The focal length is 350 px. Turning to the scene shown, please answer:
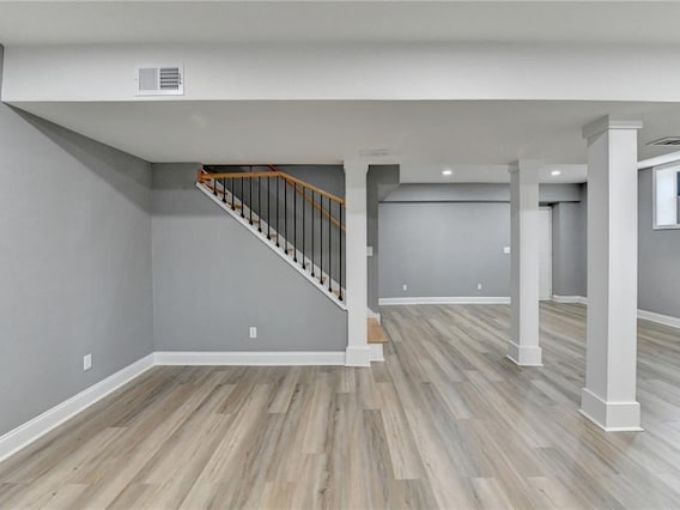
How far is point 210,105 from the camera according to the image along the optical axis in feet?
7.76

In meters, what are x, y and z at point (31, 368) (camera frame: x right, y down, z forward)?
(-2.18, 0.80, 2.53)

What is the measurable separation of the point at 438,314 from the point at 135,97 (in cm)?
624

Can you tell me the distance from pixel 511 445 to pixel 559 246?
7.33 metres

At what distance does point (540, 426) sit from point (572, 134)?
2388 mm

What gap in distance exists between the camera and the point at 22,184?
247 centimetres

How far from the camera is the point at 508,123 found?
270 centimetres

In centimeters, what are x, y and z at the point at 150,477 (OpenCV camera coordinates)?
(-113, 133, 213)

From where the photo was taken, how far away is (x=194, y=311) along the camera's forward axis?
4.15m

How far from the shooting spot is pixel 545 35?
2136 mm

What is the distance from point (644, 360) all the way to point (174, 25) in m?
5.60

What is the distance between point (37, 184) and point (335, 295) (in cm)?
291

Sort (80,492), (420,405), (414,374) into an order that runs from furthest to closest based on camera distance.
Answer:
1. (414,374)
2. (420,405)
3. (80,492)

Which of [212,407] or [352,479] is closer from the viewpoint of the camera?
[352,479]

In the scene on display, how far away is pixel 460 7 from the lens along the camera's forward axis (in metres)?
1.90

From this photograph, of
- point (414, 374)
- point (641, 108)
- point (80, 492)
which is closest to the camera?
point (80, 492)

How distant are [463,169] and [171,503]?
6.19 m

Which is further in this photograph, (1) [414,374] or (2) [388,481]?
(1) [414,374]

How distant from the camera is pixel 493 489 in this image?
197 cm

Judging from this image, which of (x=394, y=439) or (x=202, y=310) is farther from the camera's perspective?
(x=202, y=310)

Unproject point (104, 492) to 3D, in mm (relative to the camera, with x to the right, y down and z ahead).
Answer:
(-1318, 1334, 1996)

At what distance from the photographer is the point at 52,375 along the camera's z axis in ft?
8.90

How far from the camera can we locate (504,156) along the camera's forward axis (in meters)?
3.73
